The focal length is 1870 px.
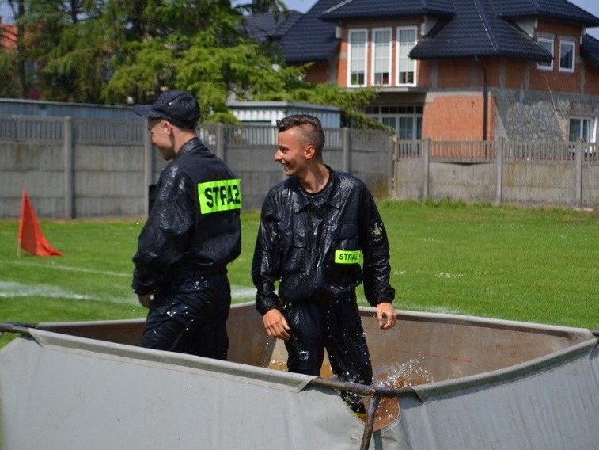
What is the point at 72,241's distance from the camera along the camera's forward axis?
34.3 metres

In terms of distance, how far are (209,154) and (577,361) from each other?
2.36 metres

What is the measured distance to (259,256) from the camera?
1040 centimetres

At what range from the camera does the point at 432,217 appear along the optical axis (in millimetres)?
48248

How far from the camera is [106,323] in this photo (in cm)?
1113

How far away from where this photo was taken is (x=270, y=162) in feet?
160

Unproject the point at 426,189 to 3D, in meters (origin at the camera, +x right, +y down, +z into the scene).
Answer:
(3.77, -1.04, 55.39)

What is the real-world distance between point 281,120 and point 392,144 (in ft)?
151

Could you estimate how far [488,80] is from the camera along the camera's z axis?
76.1 meters

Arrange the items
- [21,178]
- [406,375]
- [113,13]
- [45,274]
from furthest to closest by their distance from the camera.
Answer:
[113,13]
[21,178]
[45,274]
[406,375]

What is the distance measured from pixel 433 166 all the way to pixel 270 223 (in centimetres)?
4543

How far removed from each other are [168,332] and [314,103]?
50925 millimetres

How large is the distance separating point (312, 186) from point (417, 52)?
219 feet

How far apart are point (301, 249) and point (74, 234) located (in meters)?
27.1

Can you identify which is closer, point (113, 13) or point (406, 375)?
point (406, 375)

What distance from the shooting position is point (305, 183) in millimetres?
10234

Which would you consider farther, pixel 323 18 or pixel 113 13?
pixel 323 18

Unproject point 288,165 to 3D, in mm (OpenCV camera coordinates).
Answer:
(-60, -317, 10078)

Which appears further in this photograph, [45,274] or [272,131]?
[272,131]

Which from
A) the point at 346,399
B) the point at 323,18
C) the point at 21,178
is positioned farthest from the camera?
the point at 323,18

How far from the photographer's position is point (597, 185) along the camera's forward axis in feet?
164

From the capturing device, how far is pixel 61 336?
900 centimetres

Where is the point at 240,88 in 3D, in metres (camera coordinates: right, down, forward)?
(-1.85, -4.31, 59.23)
